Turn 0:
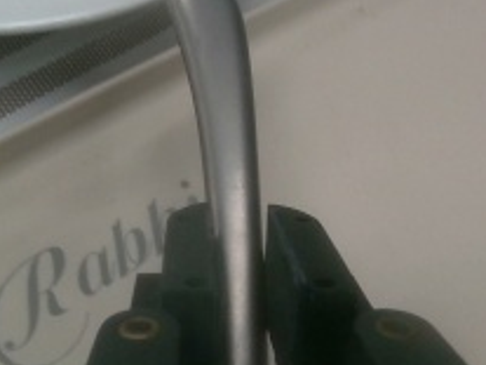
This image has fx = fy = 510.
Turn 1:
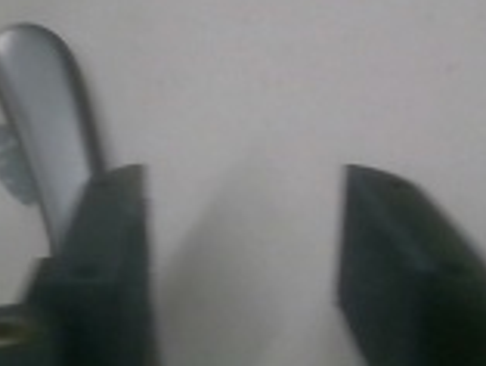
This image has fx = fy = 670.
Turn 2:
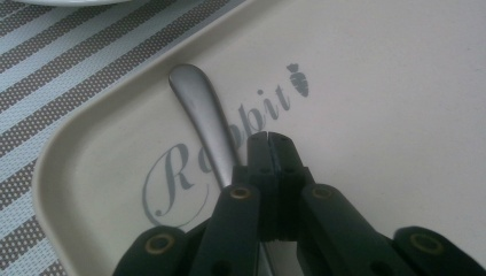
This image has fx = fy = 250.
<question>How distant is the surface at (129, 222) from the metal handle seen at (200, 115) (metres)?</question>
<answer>Approximately 0.055 metres.</answer>
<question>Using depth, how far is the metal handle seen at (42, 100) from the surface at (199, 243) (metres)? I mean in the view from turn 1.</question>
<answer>Roughly 0.045 metres in a straight line.</answer>
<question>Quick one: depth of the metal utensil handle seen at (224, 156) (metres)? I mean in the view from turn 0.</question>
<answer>Close to 0.095 metres.</answer>
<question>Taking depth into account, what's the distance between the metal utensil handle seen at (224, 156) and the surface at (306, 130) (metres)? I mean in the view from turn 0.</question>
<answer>My estimate is 0.097 metres.</answer>
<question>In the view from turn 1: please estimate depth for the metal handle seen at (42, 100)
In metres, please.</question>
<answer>Somewhere near 0.137 metres.</answer>
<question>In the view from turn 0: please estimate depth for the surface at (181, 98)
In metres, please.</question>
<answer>Its depth is about 0.183 metres.</answer>
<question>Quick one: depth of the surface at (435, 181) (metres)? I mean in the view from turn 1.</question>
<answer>Roughly 0.141 metres.</answer>
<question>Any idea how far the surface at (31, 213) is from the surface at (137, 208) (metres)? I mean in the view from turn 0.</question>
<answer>I'd say 0.033 metres.</answer>
